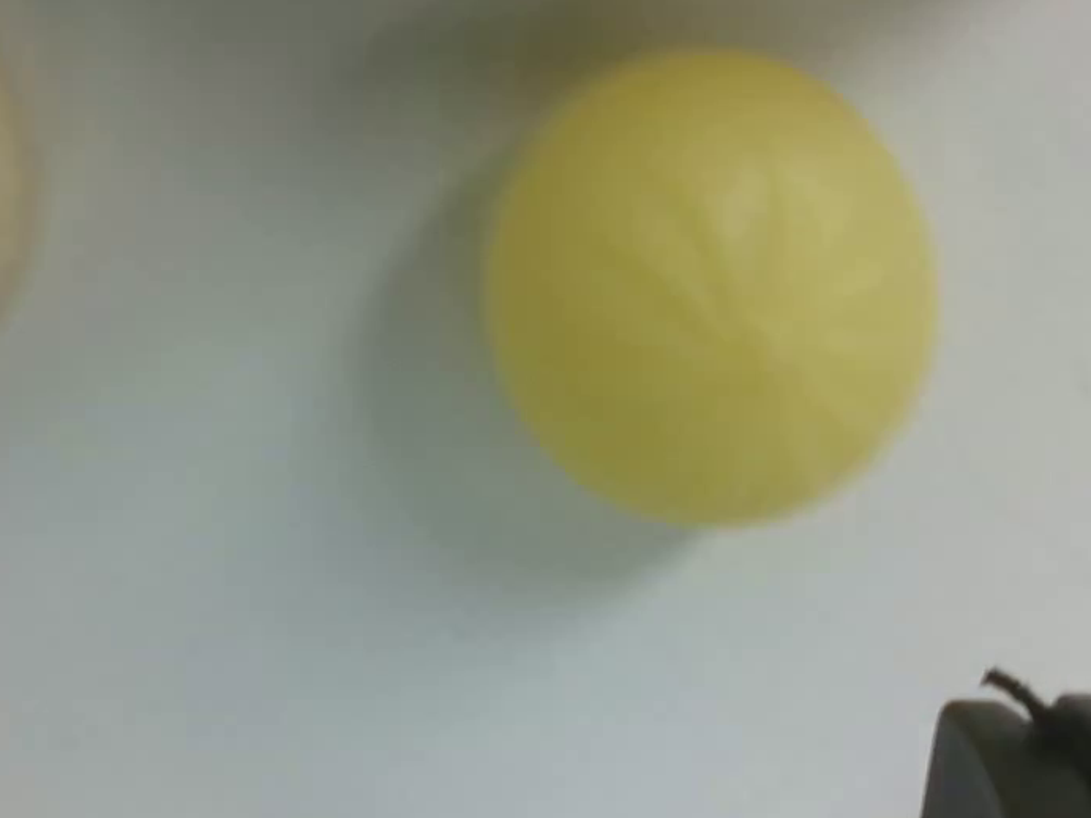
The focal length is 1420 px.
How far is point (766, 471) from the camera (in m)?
0.162
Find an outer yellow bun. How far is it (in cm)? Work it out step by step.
Pixel: (706, 258)
Edges: (565, 106), (852, 473)
Size in pixels = sqrt((852 - 565)**2 + (473 - 106)**2) = 466 px
Real size ~ 5.4 cm
Depth = focal length * real size / size in pixels = 1420 * 5.4 / 466 = 16.5 cm
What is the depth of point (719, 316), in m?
0.155
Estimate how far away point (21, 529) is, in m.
0.193
